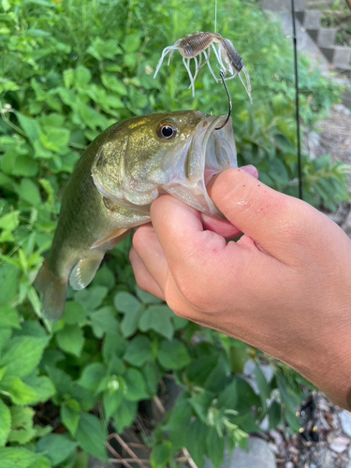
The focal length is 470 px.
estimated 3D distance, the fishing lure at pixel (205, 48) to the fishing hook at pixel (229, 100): 0.035 m
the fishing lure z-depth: 0.293 m
